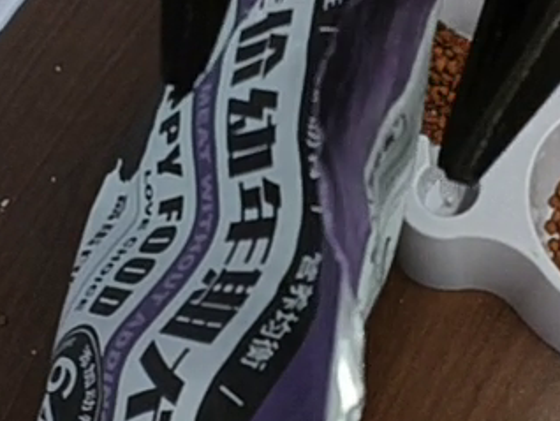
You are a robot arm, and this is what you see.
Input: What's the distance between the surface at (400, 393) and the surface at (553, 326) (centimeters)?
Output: Around 9.4 cm.
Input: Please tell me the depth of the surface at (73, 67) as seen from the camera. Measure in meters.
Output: Around 0.520 m.
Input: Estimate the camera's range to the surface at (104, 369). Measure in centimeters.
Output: Around 16.8 cm.
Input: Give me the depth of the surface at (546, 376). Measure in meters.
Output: Around 0.298 m.
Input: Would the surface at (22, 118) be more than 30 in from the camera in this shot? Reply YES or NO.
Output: NO.
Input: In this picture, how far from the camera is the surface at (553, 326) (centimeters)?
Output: Around 28.8 cm.
